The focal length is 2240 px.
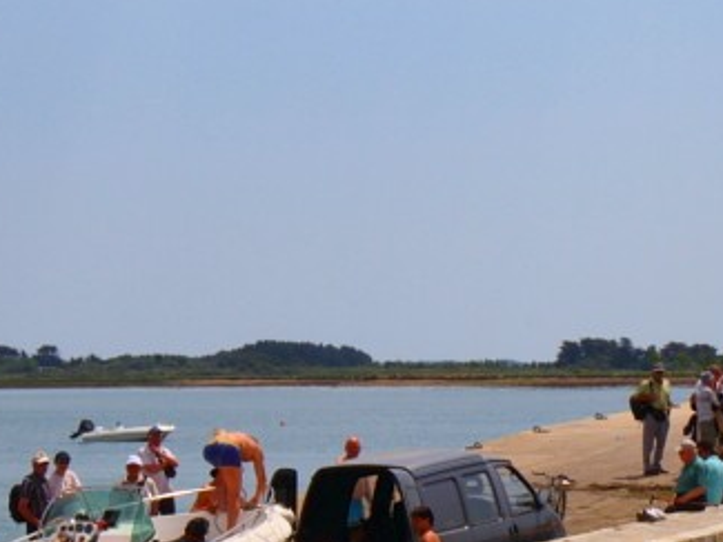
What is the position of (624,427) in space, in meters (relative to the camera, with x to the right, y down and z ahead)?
(4.41, 2.65, 37.58)

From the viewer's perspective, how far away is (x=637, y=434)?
36439mm

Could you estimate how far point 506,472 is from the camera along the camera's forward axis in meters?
21.9

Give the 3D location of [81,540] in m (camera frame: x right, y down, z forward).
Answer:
(-2.52, 2.46, 20.77)

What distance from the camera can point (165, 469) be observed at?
82.3 ft

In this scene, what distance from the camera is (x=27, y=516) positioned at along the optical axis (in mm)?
26328

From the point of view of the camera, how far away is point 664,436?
102 ft

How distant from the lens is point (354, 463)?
65.8 feet

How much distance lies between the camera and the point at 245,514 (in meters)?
19.7

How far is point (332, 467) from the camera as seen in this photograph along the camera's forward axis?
2009 cm

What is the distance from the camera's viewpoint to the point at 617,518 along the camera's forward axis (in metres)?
27.8
